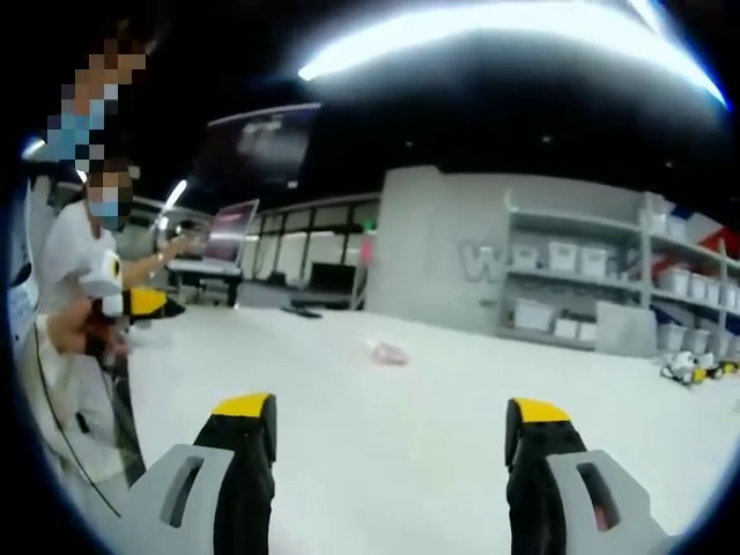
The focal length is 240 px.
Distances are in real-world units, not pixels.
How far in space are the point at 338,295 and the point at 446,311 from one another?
1.323 meters

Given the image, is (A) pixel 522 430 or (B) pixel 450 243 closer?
(A) pixel 522 430

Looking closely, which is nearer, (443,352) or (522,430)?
(522,430)

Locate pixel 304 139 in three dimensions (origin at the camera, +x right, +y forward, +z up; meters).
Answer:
(-0.280, 0.697, 0.517)

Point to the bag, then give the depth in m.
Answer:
(386, 353), 0.486 m

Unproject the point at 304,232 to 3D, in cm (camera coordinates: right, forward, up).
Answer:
(-166.7, 476.3, 115.7)

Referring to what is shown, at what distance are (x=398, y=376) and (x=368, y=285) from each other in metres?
2.863

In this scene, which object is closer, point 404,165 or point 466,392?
point 466,392

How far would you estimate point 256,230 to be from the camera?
5.245m

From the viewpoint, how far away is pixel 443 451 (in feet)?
0.657

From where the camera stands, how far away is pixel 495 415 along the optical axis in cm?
28.4

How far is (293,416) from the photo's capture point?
223mm

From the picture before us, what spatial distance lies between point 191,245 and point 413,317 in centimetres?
386.8

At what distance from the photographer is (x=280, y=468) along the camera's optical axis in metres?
0.139

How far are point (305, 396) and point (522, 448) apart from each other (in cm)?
27.5

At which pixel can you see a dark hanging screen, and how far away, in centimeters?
(257,145), 70.2 centimeters

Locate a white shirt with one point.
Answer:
(68, 260)

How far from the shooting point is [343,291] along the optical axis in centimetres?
327.6

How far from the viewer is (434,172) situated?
306.5 centimetres

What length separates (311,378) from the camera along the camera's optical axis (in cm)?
33.7
